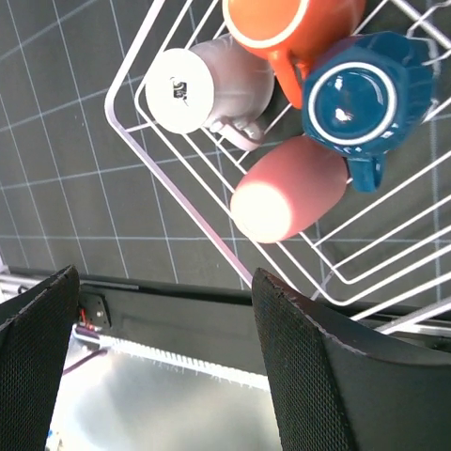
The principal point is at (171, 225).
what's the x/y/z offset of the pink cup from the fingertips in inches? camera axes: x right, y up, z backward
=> [3.8, 1.9, -4.9]
